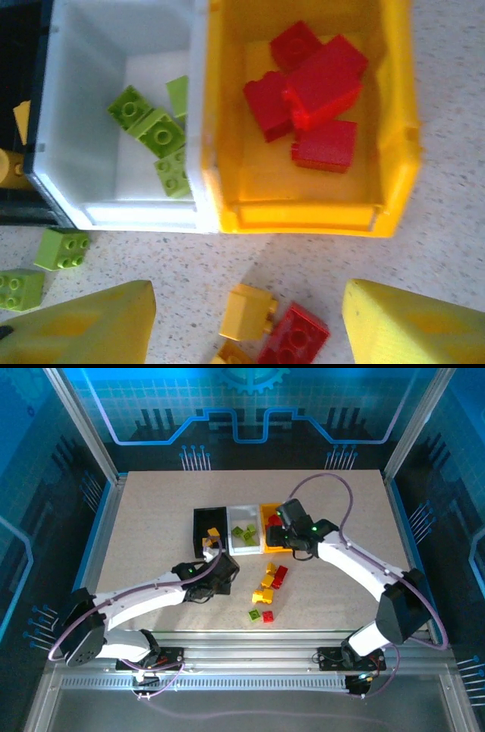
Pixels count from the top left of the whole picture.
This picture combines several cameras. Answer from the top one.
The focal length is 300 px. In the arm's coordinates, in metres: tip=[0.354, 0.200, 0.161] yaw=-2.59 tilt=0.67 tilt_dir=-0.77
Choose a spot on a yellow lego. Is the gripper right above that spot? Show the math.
Yellow lego: at (246, 312)
Where the gripper would land: (283, 261)
Gap right in the image ≈ -0.024 m
Gap up in the image ≈ -0.033 m
Image right, in the arm's axes = (cos(yaw), sin(yaw)) = (cos(-2.59), sin(-2.59)) = (-0.852, -0.524)
Image up, in the arm's axes = (-sin(yaw), cos(yaw)) = (0.524, -0.852)
Move = gap right * image right + gap up * image up = -0.024 * (-0.852, -0.524) + (-0.033) * (0.524, -0.852) = (0.003, 0.041) m
Target = tip + move = (0.354, 0.200) + (0.003, 0.041) = (0.357, 0.241) m
Length of the move = sqrt(0.003^2 + 0.041^2) = 0.041 m
Lined up (within 0.02 m)? 0.041 >= 0.02, so no
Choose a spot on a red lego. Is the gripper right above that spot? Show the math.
Red lego: at (293, 333)
Where the gripper would land: (283, 261)
Gap right in the image ≈ 0.008 m
Gap up in the image ≈ -0.047 m
Image right, in the arm's axes = (cos(yaw), sin(yaw)) = (cos(-2.59), sin(-2.59)) = (-0.852, -0.524)
Image up, in the arm's axes = (-sin(yaw), cos(yaw)) = (0.524, -0.852)
Move = gap right * image right + gap up * image up = 0.008 * (-0.852, -0.524) + (-0.047) * (0.524, -0.852) = (-0.031, 0.036) m
Target = tip + move = (0.354, 0.200) + (-0.031, 0.036) = (0.323, 0.236) m
Length of the move = sqrt((-0.031)^2 + 0.036^2) = 0.048 m
Lined up (within 0.02 m)? 0.048 >= 0.02, so no
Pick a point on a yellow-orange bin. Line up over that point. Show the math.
Yellow-orange bin: at (395, 114)
Where the gripper would land: (283, 261)
Gap right in the image ≈ 0.070 m
Gap up in the image ≈ 0.086 m
Image right, in the arm's axes = (cos(yaw), sin(yaw)) = (cos(-2.59), sin(-2.59)) = (-0.852, -0.524)
Image up, in the arm's axes = (-sin(yaw), cos(yaw)) = (0.524, -0.852)
Move = gap right * image right + gap up * image up = 0.070 * (-0.852, -0.524) + 0.086 * (0.524, -0.852) = (-0.015, -0.110) m
Target = tip + move = (0.354, 0.200) + (-0.015, -0.110) = (0.339, 0.090) m
Length of the move = sqrt((-0.015)^2 + (-0.110)^2) = 0.111 m
Lined up already (within 0.02 m)? 0.111 >= 0.02, so no
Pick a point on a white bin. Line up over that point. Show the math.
White bin: at (83, 163)
Where the gripper would land: (283, 261)
Gap right in the image ≈ -0.151 m
Gap up in the image ≈ 0.077 m
Image right, in the arm's axes = (cos(yaw), sin(yaw)) = (cos(-2.59), sin(-2.59)) = (-0.852, -0.524)
Image up, in the arm's axes = (-sin(yaw), cos(yaw)) = (0.524, -0.852)
Move = gap right * image right + gap up * image up = -0.151 * (-0.852, -0.524) + 0.077 * (0.524, -0.852) = (0.169, 0.014) m
Target = tip + move = (0.354, 0.200) + (0.169, 0.014) = (0.523, 0.214) m
Length of the move = sqrt(0.169^2 + 0.014^2) = 0.170 m
Lined up already (within 0.02 m)? 0.170 >= 0.02, so no
